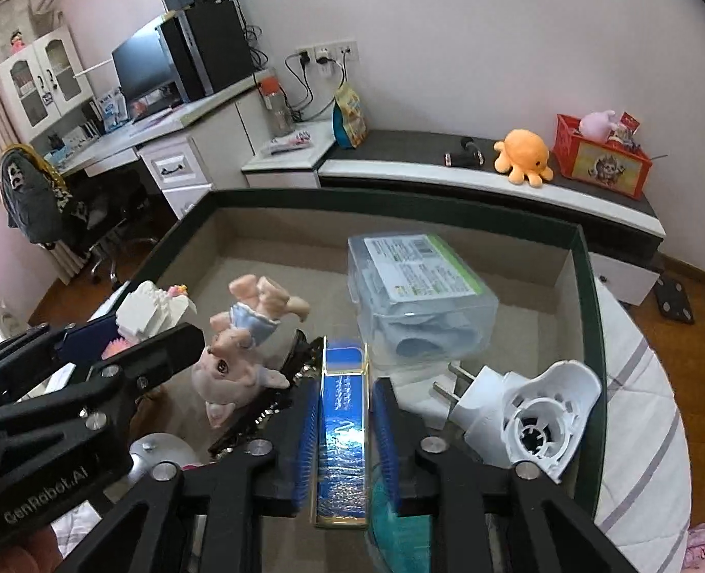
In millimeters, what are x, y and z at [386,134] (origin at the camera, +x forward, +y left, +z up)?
(1118, -134, 587)

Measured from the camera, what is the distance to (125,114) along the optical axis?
1.353m

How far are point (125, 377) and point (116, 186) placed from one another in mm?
1836

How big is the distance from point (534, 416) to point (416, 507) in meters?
0.072

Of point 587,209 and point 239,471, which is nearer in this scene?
point 239,471

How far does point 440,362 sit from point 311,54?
1.277 meters

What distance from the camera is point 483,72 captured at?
84.6 centimetres

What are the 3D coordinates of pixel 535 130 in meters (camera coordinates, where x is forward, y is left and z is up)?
(0.923, -0.675, 0.589)

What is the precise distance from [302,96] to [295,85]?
5.5 centimetres

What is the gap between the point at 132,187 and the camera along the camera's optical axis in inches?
54.60

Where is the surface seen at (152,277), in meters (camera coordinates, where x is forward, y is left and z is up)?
(0.201, 0.148, 0.009)

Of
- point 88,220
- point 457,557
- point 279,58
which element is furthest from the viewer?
point 88,220

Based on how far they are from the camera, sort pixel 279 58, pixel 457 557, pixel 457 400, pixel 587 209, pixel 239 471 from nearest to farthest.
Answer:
pixel 457 557
pixel 239 471
pixel 457 400
pixel 587 209
pixel 279 58

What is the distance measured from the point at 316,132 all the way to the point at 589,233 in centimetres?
101.4

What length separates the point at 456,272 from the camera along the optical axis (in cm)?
15.2

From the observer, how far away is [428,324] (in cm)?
14.0

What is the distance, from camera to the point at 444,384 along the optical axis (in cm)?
13.8

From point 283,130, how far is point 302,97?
167mm

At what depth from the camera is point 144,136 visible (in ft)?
2.741

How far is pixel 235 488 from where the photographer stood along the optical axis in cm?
5.8

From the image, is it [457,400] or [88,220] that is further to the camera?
[88,220]

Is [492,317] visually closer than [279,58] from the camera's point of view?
Yes

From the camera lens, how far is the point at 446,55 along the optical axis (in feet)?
2.771
